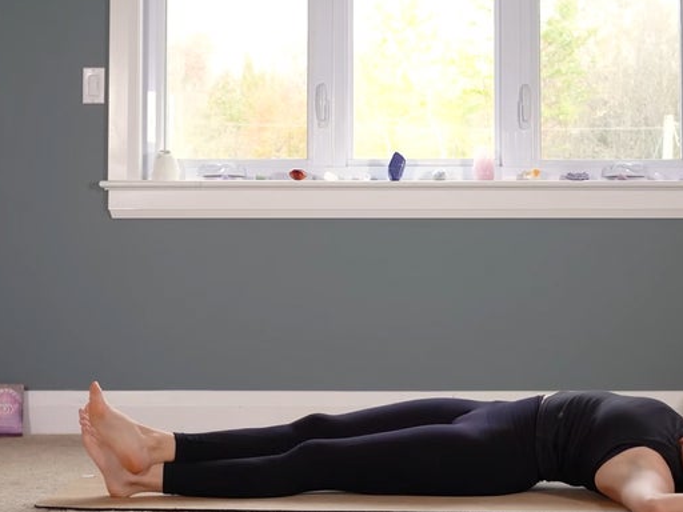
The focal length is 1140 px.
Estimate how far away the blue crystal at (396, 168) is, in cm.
384.2
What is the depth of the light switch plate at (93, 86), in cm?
385.7
